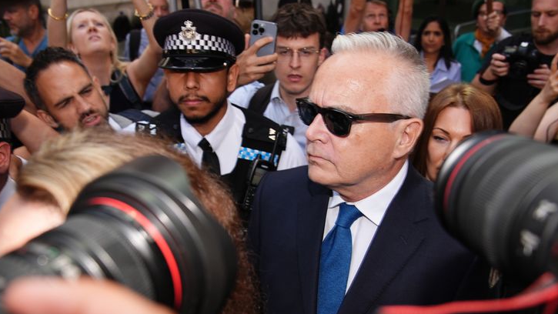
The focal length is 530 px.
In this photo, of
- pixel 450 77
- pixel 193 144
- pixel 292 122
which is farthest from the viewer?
pixel 450 77

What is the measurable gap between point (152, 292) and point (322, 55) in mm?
3094

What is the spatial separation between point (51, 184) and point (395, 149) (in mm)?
1279

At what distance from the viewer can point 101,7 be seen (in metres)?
11.6

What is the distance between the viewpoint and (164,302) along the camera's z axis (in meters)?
0.83

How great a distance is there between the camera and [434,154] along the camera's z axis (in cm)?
260

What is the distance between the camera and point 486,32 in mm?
5508

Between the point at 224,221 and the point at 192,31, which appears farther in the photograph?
the point at 192,31

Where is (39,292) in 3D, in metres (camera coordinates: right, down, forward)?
(-0.30, 0.17, 0.66)

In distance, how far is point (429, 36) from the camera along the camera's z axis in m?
5.14

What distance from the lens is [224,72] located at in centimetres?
296

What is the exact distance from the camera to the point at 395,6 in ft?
31.5

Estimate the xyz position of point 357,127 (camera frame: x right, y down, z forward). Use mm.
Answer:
(286, -108, 1937)

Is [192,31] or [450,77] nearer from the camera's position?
[192,31]

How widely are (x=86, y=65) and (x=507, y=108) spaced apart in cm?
319

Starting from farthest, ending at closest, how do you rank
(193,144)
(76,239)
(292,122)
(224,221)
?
(292,122) → (193,144) → (224,221) → (76,239)

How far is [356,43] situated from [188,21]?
4.07 ft

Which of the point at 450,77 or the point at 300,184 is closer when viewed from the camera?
the point at 300,184

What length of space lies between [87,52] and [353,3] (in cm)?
204

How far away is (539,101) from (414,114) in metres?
1.75

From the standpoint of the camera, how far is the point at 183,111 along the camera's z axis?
9.51 ft

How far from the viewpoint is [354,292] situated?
179 cm

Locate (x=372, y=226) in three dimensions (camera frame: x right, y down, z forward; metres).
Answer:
(0.35, 0.26, 1.95)
